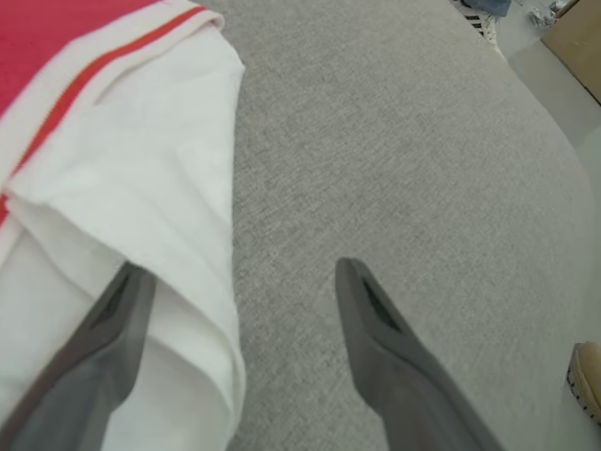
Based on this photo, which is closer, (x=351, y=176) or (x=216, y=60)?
(x=216, y=60)

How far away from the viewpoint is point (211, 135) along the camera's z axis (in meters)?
0.137

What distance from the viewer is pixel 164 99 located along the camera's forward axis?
5.19 inches

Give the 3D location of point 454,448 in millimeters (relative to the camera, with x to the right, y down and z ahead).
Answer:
(21, 31, 65)

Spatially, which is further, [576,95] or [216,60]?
[576,95]

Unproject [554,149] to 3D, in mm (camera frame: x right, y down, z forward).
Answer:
(195, -58, 382)

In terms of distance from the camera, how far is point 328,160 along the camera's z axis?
0.618 feet

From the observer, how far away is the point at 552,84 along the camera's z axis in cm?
191.9

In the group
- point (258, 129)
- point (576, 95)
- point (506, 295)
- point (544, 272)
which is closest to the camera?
point (258, 129)

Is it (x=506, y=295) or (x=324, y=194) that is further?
(x=506, y=295)

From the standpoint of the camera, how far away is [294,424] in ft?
0.401

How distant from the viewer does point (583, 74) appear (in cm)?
211.1

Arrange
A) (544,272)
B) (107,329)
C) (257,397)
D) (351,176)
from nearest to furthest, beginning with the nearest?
(107,329)
(257,397)
(351,176)
(544,272)

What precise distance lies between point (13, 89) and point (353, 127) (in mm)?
144

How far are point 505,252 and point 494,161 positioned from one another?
0.069m

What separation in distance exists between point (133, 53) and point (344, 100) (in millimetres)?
112

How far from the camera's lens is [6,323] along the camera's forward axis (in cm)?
8.4

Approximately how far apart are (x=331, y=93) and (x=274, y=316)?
121mm

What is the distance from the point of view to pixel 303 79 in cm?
20.7

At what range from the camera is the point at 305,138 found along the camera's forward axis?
0.186 metres

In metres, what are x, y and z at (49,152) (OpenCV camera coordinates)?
(-0.060, -0.018, 0.101)

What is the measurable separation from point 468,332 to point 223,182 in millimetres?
126

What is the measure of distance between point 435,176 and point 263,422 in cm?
16.0
